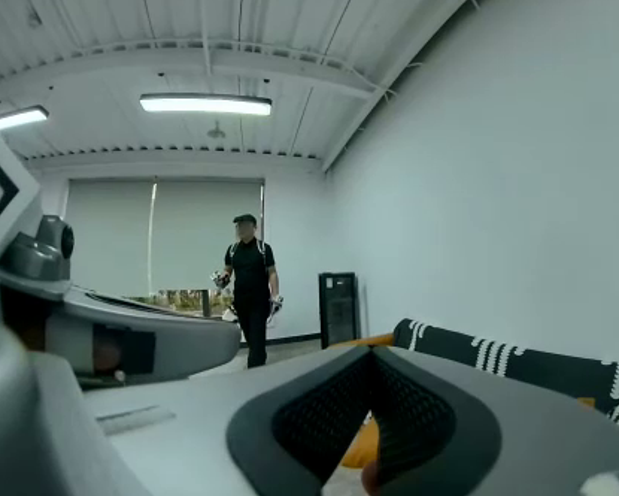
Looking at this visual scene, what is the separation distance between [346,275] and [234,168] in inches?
94.94

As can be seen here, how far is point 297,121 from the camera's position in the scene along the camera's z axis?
2.601 m

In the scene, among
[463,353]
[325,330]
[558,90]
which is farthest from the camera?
[325,330]

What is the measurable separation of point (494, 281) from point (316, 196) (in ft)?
9.980

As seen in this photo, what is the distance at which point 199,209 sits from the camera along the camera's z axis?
3.477 meters

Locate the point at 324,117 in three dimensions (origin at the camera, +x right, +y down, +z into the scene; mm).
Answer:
(115, -1543, 2479)

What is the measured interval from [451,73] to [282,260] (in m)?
3.044

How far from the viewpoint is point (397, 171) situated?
5.701ft

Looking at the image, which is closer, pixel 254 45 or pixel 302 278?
pixel 254 45

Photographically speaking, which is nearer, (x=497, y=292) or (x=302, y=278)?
(x=497, y=292)

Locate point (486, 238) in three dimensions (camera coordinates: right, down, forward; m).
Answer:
(0.897, -0.044, 0.924)

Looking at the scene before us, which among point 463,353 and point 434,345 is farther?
point 434,345

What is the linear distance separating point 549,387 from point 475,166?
1.147 meters

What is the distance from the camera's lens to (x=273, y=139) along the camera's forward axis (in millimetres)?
3051

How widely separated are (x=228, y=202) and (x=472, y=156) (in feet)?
11.015

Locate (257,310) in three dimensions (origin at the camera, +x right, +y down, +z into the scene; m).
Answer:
(-0.495, 0.570, 2.140)

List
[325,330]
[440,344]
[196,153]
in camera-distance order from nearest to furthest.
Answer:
[440,344] → [325,330] → [196,153]

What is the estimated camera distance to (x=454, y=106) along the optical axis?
41.87 inches

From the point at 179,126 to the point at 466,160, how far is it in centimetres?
318.3

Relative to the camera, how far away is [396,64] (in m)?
1.384

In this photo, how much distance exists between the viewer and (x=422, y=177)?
1.421 meters

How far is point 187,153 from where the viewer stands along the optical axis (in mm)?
3254

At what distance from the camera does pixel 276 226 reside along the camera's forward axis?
11.498ft
